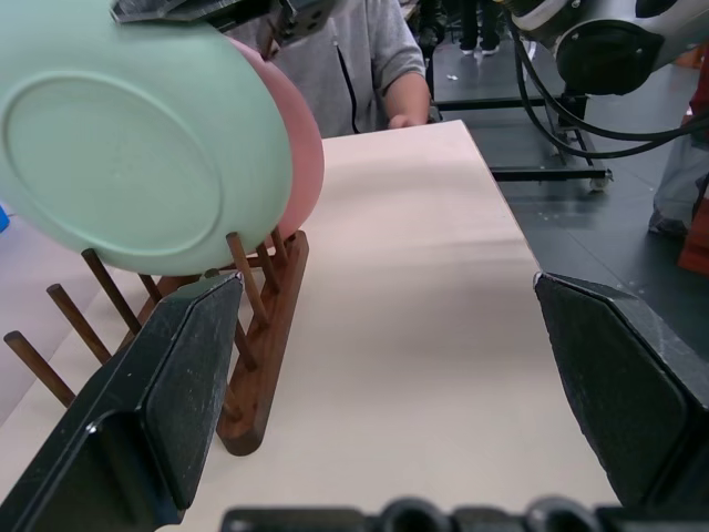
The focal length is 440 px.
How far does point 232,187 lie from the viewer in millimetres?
245

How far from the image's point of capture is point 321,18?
0.239 m

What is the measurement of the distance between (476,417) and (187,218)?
205mm

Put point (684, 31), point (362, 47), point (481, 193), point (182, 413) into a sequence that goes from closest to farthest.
point (182, 413) → point (684, 31) → point (481, 193) → point (362, 47)

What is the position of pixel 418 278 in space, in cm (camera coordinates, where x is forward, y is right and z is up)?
(35.7, 5.1, -0.9)

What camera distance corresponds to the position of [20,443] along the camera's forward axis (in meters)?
0.279

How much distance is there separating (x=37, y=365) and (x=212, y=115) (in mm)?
168

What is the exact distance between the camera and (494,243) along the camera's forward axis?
1.254ft

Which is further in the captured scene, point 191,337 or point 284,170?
point 284,170

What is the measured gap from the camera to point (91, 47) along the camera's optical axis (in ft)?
0.651

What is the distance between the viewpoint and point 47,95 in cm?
21.4

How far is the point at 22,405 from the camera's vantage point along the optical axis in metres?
0.303

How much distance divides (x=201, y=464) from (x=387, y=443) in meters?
0.187

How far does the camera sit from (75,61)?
202 millimetres

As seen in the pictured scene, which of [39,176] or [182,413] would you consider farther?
[39,176]

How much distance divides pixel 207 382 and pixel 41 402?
30.4 centimetres

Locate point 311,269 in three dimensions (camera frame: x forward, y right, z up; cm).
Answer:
(38.7, -3.8, -0.2)

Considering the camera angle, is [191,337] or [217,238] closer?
[191,337]

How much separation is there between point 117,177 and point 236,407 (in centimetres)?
14.9

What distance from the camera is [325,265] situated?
389 mm

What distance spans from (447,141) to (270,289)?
358 millimetres

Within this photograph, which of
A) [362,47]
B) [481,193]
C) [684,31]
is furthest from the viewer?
[362,47]

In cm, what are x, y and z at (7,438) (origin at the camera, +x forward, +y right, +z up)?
(28.4, -23.0, -11.3)
